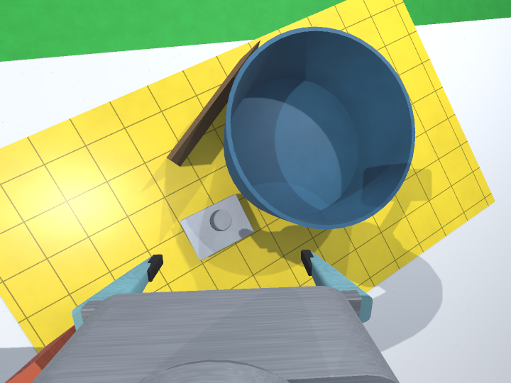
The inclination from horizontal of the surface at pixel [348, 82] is 90 deg.
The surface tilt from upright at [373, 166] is 1 deg.
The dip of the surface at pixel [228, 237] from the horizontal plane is 0 deg.
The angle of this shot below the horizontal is 80 deg.
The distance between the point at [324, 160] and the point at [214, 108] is 15 cm.
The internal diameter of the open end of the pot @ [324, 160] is 18 cm.
